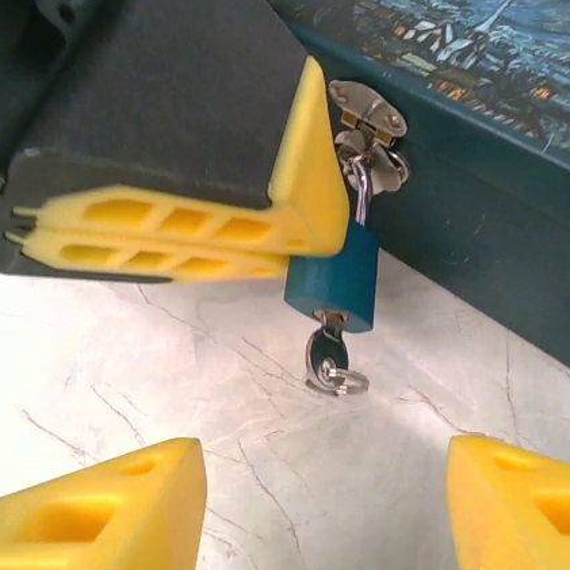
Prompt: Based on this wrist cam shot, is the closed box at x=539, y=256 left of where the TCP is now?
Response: No

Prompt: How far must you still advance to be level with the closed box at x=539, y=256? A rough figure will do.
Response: 5 centimeters

